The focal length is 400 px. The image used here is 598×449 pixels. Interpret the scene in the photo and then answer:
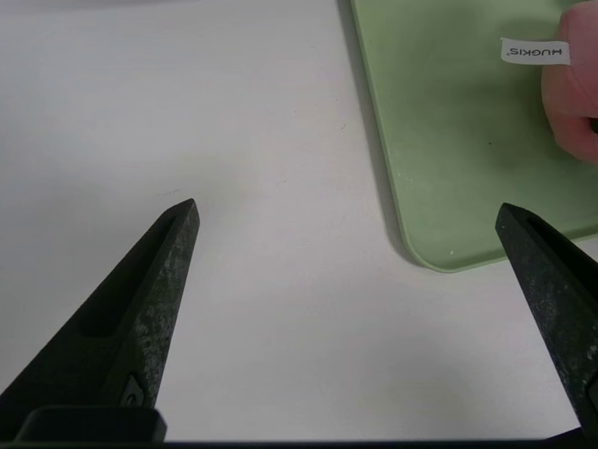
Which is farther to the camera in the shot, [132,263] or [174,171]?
[174,171]

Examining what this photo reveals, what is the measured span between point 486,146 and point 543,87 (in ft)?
0.173

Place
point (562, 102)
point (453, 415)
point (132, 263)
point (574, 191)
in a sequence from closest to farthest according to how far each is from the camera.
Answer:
point (132, 263)
point (562, 102)
point (453, 415)
point (574, 191)

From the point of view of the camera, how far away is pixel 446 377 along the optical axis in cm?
28.5

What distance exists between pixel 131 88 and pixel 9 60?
0.250ft

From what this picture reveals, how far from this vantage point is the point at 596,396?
75 millimetres

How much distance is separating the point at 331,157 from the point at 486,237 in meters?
0.130

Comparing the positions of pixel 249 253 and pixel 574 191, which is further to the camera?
pixel 574 191

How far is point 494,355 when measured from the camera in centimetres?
29.0

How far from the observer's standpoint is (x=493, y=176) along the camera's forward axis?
297 millimetres

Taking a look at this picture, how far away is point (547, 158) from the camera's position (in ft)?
0.995

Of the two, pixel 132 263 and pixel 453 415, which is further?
pixel 453 415

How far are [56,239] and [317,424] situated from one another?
0.210 meters

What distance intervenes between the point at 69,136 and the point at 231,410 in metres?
0.208

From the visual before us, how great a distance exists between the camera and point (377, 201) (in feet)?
0.943

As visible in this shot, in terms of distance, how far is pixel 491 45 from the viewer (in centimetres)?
30.4

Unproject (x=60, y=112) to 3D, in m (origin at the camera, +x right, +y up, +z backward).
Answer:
(-0.155, 0.073, -0.266)

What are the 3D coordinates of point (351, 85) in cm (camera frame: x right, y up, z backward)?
(3.9, 10.1, -29.1)

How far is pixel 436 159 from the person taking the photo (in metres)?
0.292

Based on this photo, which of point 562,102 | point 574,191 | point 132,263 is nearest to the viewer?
point 132,263

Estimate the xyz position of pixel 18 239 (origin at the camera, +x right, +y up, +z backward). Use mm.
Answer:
(-176, -9, -258)

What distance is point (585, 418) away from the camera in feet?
0.258

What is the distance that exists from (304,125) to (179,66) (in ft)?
0.309
